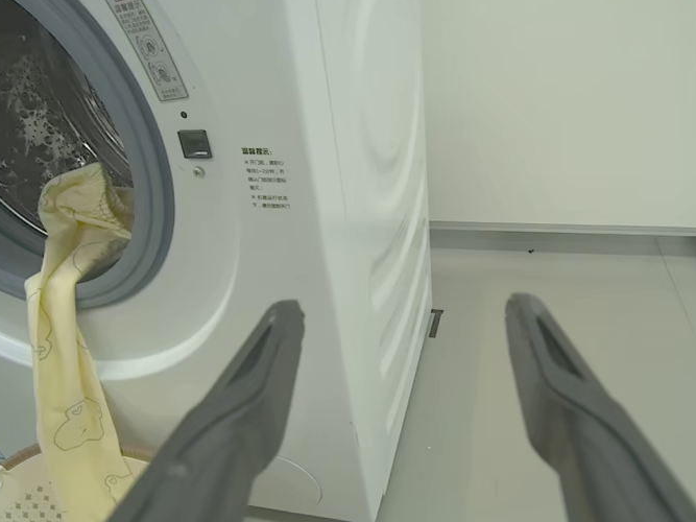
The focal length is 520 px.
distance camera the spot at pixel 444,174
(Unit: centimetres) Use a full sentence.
From where the picture was taken, the spot at pixel 444,174 is about 99.4 cm away.
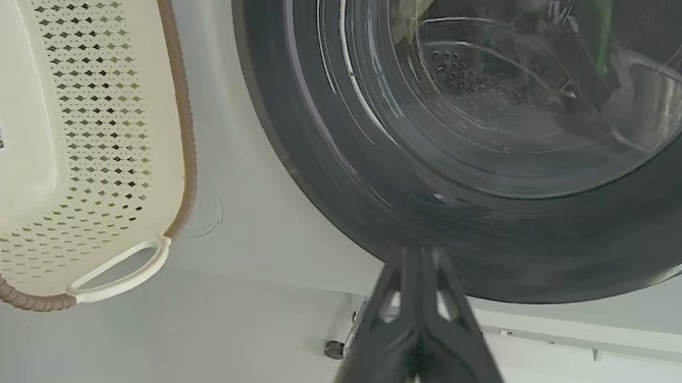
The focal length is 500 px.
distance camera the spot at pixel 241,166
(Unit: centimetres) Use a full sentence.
From where the picture was taken, the spot at pixel 241,166 is about 52.0 cm away.
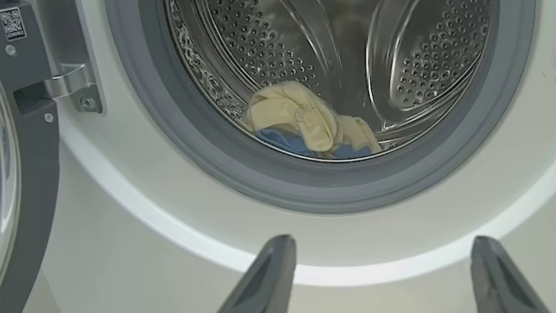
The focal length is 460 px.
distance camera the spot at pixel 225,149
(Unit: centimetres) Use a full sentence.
From where the picture was taken, the spot at pixel 225,149 is about 43.6 cm away.
